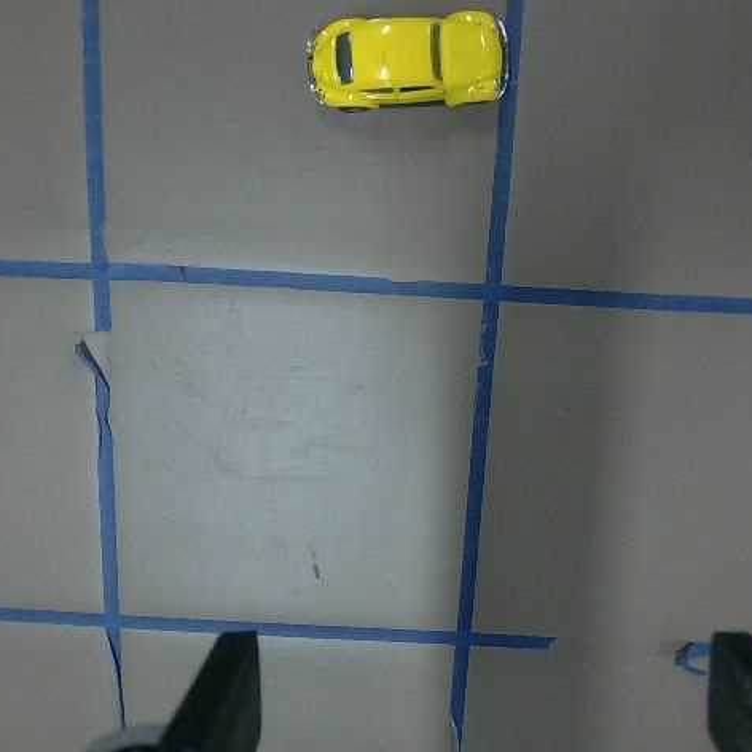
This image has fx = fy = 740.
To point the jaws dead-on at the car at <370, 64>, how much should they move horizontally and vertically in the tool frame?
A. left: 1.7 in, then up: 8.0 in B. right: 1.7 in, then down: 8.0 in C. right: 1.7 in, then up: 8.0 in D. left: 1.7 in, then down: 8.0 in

A. left: 1.7 in, then up: 8.0 in

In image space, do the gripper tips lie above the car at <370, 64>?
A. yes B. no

B. no

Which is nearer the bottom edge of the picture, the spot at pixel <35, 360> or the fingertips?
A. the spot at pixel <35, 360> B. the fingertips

B. the fingertips

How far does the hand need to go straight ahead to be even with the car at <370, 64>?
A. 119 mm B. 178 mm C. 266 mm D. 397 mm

C. 266 mm

